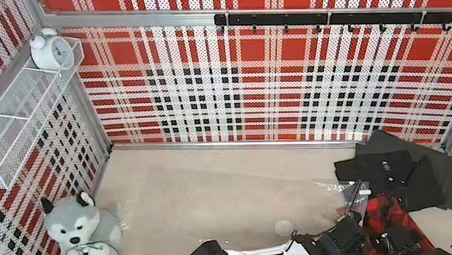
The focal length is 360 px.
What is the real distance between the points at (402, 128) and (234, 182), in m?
0.606
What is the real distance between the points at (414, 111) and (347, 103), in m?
0.228
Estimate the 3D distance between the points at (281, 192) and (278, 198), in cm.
2.0
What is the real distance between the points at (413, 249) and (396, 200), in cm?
36.9
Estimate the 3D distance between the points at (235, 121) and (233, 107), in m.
0.063
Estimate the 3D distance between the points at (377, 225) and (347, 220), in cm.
33.8
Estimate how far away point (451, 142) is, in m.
1.237
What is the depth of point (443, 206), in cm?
106.7
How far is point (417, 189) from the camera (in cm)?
108.3
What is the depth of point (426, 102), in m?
1.162
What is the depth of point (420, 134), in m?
1.257
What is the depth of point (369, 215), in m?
1.010
